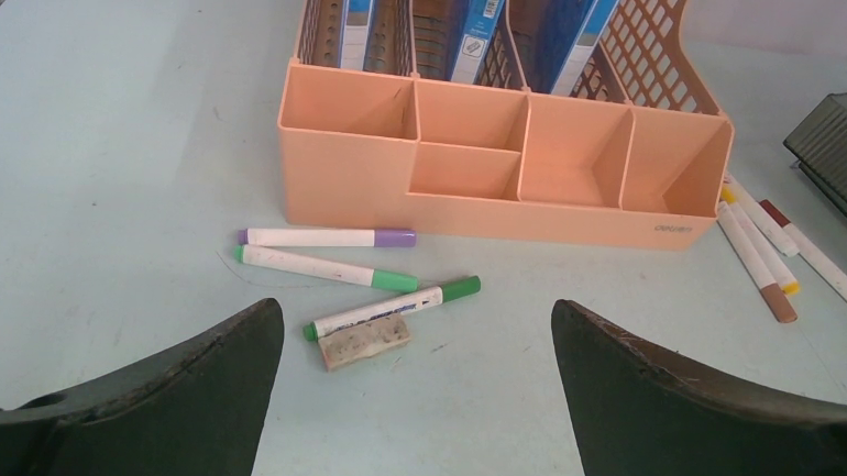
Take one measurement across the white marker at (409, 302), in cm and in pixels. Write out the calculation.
Actual span ≈ 12.2 cm
Edge pixels: (303, 333), (480, 283)
Span in pixels = sqrt((480 - 303)^2 + (333 - 283)^2) = 184 px
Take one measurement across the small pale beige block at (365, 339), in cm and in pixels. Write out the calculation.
Actual span ≈ 5.2 cm
Edge pixels: (324, 354), (404, 325)
Span in pixels = sqrt((404 - 324)^2 + (354 - 325)^2) = 85 px
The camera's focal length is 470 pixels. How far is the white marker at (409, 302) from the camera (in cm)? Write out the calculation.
Distance = focal length * actual span / span in pixels = 470 * 12.2 / 184 = 31.2 cm
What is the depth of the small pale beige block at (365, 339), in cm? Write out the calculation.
Distance = focal length * actual span / span in pixels = 470 * 5.2 / 85 = 28.8 cm
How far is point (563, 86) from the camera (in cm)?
35.7
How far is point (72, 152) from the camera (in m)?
0.345
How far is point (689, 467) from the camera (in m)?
0.075
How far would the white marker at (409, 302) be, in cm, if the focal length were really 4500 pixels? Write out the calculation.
Distance = focal length * actual span / span in pixels = 4500 * 12.2 / 184 = 298.4 cm
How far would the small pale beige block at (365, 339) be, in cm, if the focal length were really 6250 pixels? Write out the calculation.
Distance = focal length * actual span / span in pixels = 6250 * 5.2 / 85 = 382.4 cm
